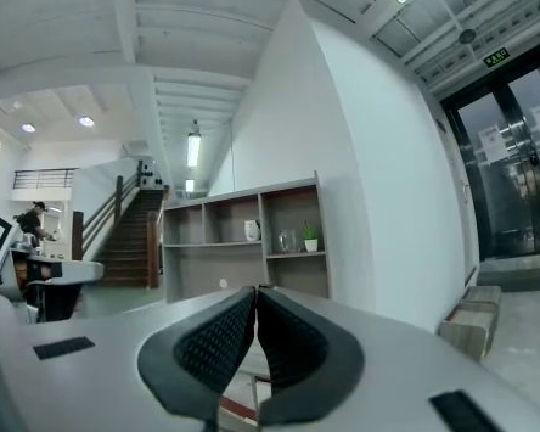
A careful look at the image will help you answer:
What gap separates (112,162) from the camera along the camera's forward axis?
12.496 feet

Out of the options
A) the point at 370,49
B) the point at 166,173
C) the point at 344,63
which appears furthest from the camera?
the point at 166,173

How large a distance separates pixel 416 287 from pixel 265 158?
52.67 inches

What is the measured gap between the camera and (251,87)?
69.28 inches

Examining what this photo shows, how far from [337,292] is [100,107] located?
506.6 centimetres

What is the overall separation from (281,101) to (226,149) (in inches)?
70.98

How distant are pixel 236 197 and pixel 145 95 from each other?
6.406ft

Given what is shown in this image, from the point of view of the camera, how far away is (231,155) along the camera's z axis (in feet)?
8.334

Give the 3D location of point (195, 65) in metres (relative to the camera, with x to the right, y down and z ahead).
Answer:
(-0.743, -1.496, 1.388)

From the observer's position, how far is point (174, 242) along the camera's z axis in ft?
3.435

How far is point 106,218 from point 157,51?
12.694ft

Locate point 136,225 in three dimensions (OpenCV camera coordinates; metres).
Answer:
(-3.192, 0.308, 3.838)

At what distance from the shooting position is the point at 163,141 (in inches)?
112.01

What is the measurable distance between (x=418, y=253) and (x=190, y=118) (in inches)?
120.44

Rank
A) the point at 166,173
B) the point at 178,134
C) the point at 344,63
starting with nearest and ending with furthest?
the point at 344,63 < the point at 178,134 < the point at 166,173

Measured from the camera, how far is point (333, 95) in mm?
743

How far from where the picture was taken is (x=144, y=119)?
6.537ft

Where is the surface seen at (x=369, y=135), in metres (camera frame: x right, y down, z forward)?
(0.473, -0.366, 0.760)

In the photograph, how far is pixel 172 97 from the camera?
1920 millimetres

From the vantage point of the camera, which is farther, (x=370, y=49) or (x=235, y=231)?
(x=370, y=49)

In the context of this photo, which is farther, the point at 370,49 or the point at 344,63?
the point at 370,49

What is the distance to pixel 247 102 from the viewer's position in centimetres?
188.8
